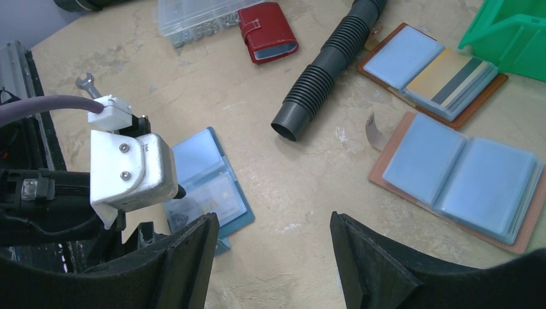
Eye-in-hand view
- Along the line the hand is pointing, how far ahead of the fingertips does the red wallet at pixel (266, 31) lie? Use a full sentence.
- The forward offset of the red wallet at pixel (266, 31) from the gripper's fingertips along the gripper's pointing direction is 36.3 cm.
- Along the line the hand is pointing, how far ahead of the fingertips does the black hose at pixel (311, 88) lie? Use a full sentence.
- The forward offset of the black hose at pixel (311, 88) from the gripper's fingertips along the gripper's pointing direction is 23.9 cm.
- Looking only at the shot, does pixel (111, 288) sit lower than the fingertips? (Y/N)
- Y.
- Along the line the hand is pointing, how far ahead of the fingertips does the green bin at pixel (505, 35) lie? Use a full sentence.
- The forward offset of the green bin at pixel (505, 35) from the gripper's fingertips along the gripper's pointing direction is 23.4 cm.
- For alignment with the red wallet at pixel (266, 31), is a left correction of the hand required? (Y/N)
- Y
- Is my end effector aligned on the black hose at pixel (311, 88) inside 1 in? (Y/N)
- N
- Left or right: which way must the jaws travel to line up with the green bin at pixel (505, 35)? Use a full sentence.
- The lateral correction needed for the green bin at pixel (505, 35) is to the right.
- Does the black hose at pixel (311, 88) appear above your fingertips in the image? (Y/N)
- Y.
